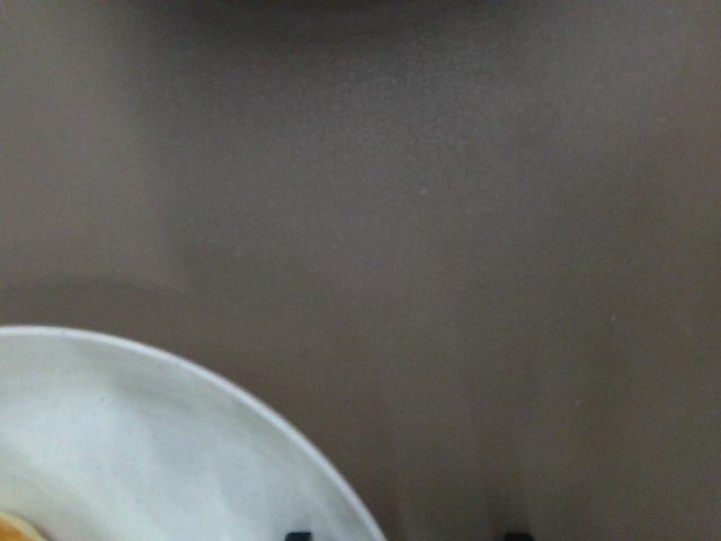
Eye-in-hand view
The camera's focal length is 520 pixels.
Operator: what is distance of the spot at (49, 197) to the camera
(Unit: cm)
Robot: 14.8 cm
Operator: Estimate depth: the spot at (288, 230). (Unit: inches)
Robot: 5.6 in
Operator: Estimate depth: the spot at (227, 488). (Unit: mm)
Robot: 147 mm
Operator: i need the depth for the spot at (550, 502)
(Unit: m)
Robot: 0.138 m
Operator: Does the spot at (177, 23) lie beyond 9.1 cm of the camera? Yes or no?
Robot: yes
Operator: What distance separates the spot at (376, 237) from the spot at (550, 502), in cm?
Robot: 8.4 cm
